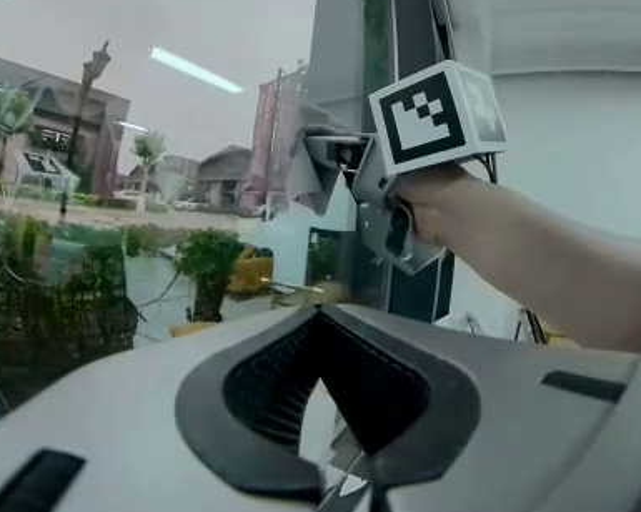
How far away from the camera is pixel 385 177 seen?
190 mm

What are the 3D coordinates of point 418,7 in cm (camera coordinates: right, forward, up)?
(30.5, 47.0, 69.8)

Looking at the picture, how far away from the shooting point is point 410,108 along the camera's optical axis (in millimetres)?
149

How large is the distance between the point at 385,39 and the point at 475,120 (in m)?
0.653

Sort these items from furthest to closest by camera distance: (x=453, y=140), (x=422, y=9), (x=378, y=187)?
(x=422, y=9)
(x=378, y=187)
(x=453, y=140)

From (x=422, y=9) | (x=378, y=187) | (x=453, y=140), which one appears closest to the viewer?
(x=453, y=140)

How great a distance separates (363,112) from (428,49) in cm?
26.4

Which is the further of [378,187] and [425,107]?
[378,187]

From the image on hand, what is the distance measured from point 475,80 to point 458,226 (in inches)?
4.54

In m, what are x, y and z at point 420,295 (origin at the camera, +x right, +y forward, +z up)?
(0.237, 0.598, -0.100)

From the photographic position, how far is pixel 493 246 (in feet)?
0.573

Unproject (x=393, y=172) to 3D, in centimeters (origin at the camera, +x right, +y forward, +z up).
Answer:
(5.6, 17.7, 6.1)

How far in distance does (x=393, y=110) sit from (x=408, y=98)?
14 millimetres

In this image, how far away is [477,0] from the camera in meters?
0.911

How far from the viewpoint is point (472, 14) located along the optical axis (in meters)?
1.008

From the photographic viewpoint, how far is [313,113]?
0.260 metres

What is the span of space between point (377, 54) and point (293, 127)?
523 mm

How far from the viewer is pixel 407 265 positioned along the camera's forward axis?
24.0 centimetres

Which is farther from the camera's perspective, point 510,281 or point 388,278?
point 388,278

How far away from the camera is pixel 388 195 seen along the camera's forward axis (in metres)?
0.202

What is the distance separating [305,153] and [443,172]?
15.9cm

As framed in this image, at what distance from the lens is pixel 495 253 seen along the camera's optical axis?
17.5 cm

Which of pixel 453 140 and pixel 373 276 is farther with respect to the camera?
pixel 373 276
